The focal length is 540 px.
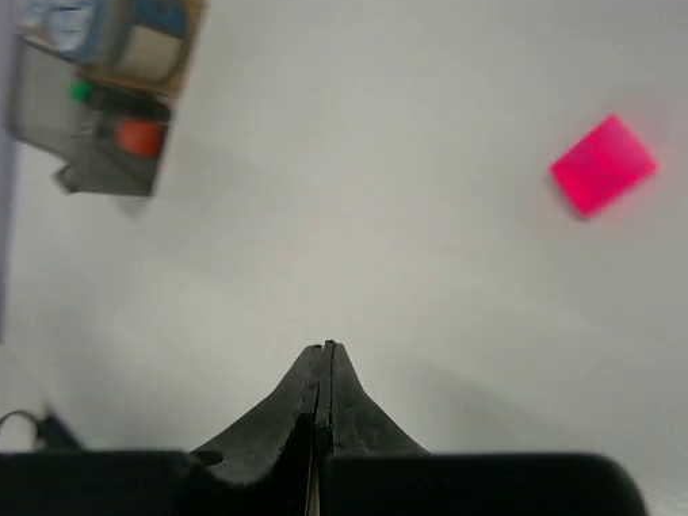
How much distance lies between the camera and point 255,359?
1.125 ft

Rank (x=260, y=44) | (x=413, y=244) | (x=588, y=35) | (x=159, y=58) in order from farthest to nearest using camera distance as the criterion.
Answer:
(x=159, y=58) → (x=260, y=44) → (x=413, y=244) → (x=588, y=35)

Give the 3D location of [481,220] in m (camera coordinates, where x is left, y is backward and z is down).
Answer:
(-0.061, -0.241, -0.017)

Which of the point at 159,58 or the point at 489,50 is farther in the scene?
the point at 159,58

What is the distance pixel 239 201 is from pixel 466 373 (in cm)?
19.1

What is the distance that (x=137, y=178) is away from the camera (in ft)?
1.35

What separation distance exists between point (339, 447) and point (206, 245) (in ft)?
1.05

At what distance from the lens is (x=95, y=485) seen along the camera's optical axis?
32 millimetres

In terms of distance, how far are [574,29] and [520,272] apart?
3.91 inches

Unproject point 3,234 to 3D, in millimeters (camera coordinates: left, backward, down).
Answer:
(420, -656, -28)

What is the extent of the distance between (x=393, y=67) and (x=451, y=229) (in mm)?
90

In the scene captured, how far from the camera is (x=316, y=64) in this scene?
310mm

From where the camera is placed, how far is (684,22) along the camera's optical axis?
19.1cm

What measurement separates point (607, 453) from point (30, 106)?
0.50 metres

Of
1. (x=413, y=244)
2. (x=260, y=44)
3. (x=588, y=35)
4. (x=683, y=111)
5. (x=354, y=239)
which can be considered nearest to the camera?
(x=683, y=111)

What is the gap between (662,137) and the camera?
0.19 metres

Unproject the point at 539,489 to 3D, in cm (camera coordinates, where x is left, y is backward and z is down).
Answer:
(-1.2, -3.1, 1.4)

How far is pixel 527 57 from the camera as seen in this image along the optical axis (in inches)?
8.99

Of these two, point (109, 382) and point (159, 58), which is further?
point (109, 382)

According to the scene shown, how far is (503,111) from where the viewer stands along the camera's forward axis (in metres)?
0.23

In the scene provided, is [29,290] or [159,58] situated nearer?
[159,58]

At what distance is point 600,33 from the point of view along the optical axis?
20.9 centimetres

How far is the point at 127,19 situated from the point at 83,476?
37.9 cm
